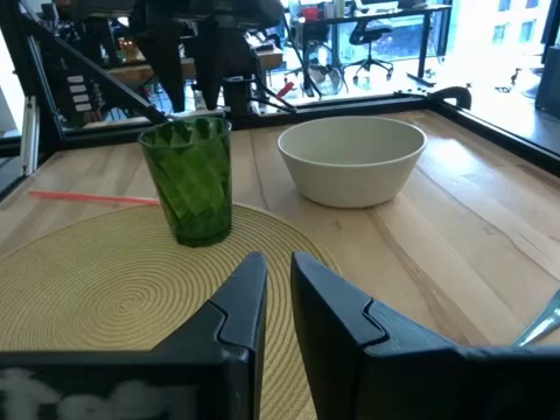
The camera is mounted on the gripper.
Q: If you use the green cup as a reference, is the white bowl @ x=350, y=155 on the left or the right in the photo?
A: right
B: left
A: A
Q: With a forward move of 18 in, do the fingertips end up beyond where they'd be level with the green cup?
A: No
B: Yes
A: B
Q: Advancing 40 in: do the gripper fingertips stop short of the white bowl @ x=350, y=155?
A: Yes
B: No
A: B
